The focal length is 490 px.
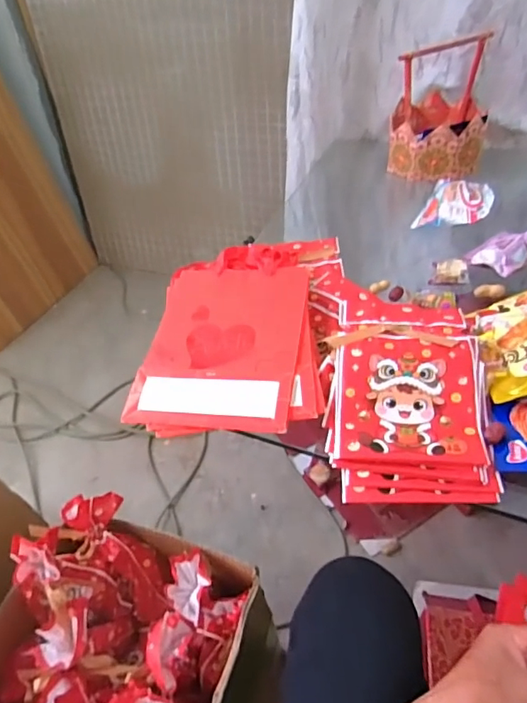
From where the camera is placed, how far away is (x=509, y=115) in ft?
3.059

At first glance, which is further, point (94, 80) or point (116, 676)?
point (94, 80)

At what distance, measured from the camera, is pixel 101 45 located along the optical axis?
1.229 meters

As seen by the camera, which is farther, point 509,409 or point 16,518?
point 16,518

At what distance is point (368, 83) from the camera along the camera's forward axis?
0.998 m

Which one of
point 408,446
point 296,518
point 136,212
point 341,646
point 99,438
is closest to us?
point 341,646

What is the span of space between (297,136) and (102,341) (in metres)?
0.790

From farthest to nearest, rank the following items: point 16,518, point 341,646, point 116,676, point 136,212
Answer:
1. point 136,212
2. point 16,518
3. point 116,676
4. point 341,646

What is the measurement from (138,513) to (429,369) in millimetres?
719

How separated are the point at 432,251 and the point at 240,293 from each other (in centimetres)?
61.8

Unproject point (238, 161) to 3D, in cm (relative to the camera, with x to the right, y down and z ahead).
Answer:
(-6.4, -49.0, 127.5)

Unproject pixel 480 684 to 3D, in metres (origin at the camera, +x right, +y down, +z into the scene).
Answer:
(0.149, 0.228, 0.339)

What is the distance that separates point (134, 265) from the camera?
1.579 meters

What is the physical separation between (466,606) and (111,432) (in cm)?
83.7

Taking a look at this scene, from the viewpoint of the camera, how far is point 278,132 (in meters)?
1.189

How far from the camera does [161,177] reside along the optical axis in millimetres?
1389

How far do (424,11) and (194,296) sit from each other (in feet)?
2.276

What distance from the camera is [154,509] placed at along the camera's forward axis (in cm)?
101.9

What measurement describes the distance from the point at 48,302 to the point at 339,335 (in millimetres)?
1195

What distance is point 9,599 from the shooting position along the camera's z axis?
608 millimetres

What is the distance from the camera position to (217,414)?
1.792 ft

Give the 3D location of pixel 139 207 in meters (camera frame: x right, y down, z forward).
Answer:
(-0.367, -0.427, 1.469)

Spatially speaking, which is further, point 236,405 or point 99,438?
point 99,438
